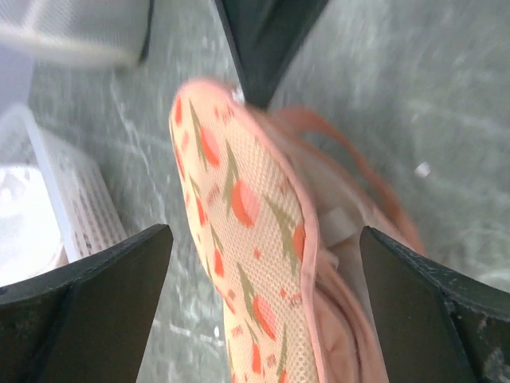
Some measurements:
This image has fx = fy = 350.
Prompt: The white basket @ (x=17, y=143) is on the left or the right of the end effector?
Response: That's left.

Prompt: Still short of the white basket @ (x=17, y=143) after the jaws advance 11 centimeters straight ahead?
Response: yes

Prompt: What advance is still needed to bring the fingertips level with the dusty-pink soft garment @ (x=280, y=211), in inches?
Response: 1.4 inches or so.

